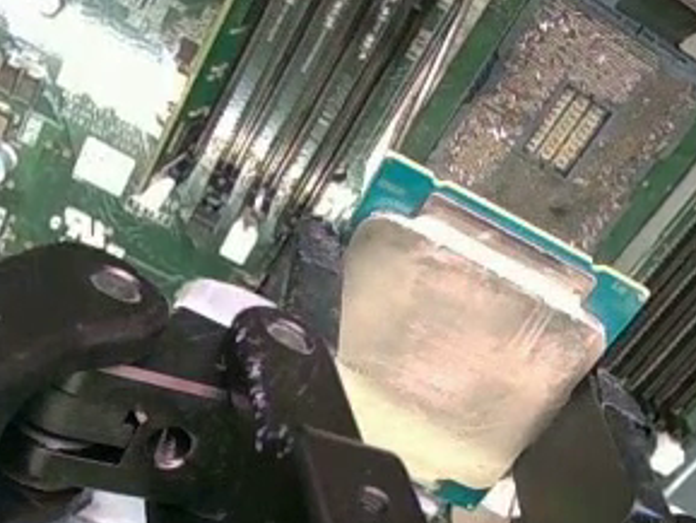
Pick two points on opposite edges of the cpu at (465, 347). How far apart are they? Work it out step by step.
Physical size ≈ 4.1 cm
Endpoints: (340, 277), (563, 402)
Size in pixels = sqrt((563 - 340)^2 + (402 - 277)^2) = 256 px
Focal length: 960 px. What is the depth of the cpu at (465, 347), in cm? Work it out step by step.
Distance = focal length * physical size / size in pixels = 960 * 4.1 / 256 = 15.4 cm
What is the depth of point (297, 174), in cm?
24.1
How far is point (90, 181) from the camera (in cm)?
24.6
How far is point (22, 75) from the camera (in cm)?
23.0
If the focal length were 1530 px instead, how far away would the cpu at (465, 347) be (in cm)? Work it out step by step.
Distance = focal length * physical size / size in pixels = 1530 * 4.1 / 256 = 24.5 cm
